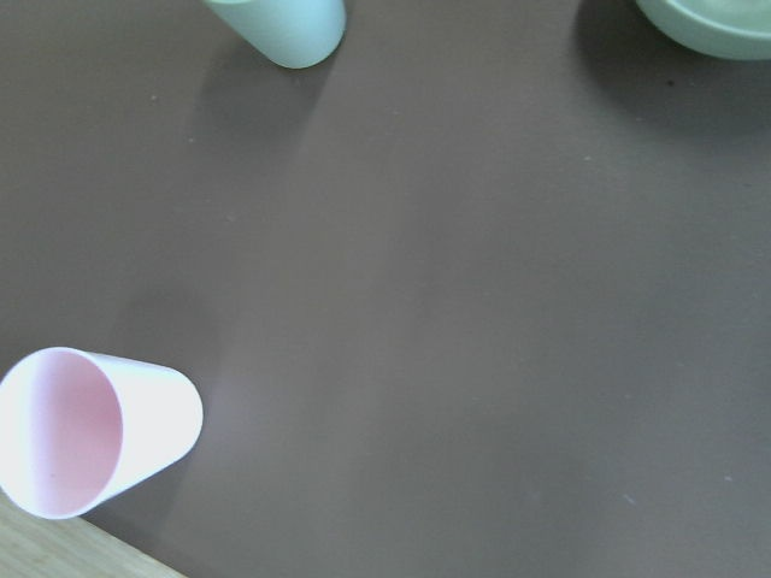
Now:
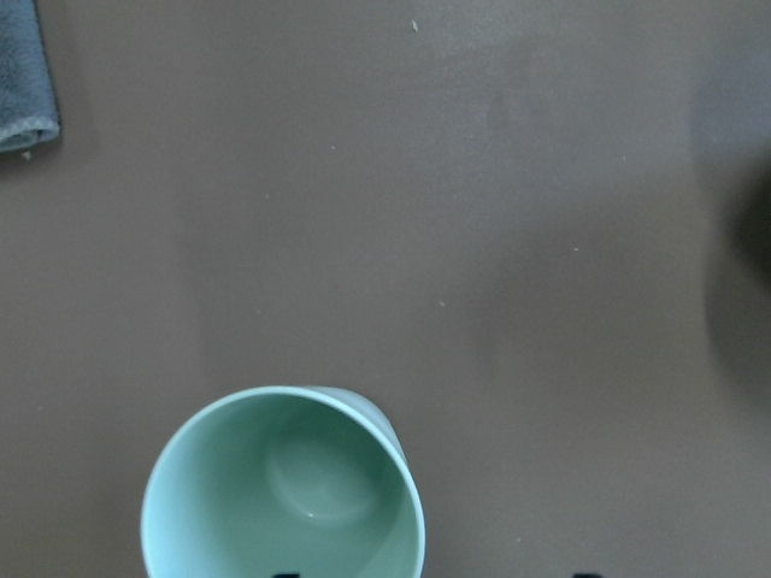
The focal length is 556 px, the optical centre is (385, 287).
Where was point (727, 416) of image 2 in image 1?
[559, 91]
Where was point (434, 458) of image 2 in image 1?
[353, 65]
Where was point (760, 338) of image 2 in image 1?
[605, 46]
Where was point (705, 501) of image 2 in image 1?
[519, 143]
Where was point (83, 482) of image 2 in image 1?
[140, 24]
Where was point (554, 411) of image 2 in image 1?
[442, 56]
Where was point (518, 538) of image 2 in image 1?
[384, 131]
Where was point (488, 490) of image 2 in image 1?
[378, 95]
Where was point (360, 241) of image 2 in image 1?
out of view
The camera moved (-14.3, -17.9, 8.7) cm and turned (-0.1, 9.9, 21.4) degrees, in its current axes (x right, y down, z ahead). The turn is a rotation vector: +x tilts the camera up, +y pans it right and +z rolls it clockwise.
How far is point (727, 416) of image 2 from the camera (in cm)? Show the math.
Same point in image 1: (559, 91)
Lens distortion: small
Corrected for the turn = (559, 91) rotated by (0.1, -9.9, -21.4) degrees = (380, 64)
Parallax in y = 64 - 416 = -352 px
Pixels from centre = 64 - 287 = -223 px
Depth = (focal length * move down - pixels from centre * move ahead) / parallax = (556 * (-17.9) - (-223) * 8.7) / (-352) = (-9952.4 - (-1940.1)) / (-352) = -8012.3 / (-352) = 22.8 cm
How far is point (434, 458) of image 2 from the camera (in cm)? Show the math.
Same point in image 1: (353, 65)
Lens distortion: small
Corrected for the turn = (353, 65) rotated by (0.1, -9.9, -21.4) degrees = (174, 102)
Parallax in y = 102 - 458 = -356 px
Pixels from centre = 102 - 287 = -185 px
Depth = (focal length * move down - pixels from centre * move ahead) / parallax = (556 * (-17.9) - (-185) * 8.7) / (-356) = (-9952.4 - (-1609.5)) / (-356) = -8342.9 / (-356) = 23.4 cm
